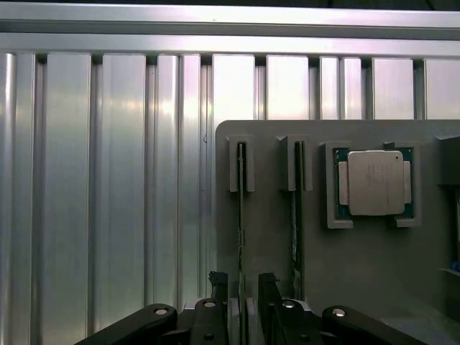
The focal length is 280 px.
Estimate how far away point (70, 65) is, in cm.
20.3
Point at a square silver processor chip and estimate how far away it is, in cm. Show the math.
Pixel: (376, 172)
Endpoints: (375, 150), (376, 215)
Size in the image = sqrt((376 - 375)^2 + (215 - 150)^2) = 65 px
Physical size ≈ 4.3 cm
Depth = focal length * physical size / size in the image = 280 * 4.3 / 65 = 18.5 cm
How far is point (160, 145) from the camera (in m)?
0.205
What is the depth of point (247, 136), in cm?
17.6
